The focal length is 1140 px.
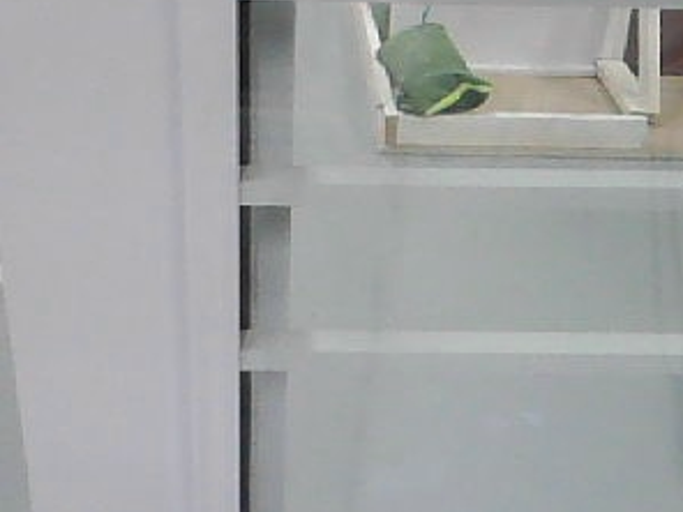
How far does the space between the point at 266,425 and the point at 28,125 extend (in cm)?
14.7

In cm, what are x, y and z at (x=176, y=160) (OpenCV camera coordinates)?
(-5.4, -3.1, 37.4)

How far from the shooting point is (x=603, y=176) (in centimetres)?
39.6

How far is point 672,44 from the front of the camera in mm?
371

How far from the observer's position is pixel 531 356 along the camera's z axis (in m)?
0.44

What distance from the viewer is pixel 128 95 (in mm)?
363

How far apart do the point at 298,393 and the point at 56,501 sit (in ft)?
0.34

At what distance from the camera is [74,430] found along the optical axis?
0.42 metres

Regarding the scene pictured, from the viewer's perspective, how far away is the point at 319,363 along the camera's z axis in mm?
430

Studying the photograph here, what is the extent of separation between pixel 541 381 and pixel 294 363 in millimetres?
100

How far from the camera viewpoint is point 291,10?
0.36 m

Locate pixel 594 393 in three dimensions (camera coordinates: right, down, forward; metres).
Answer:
(0.101, 0.055, 0.449)

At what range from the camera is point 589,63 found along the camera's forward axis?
1.230ft
